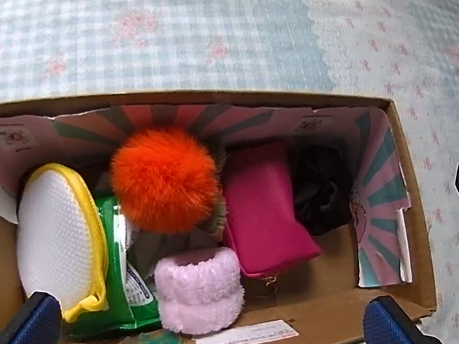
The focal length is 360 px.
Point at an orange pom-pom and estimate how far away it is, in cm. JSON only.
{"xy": [163, 176], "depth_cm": 22.0}
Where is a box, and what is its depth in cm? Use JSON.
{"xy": [319, 299], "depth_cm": 28.3}
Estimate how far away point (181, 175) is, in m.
0.224
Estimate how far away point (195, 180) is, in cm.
22.7
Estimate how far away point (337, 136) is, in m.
0.299
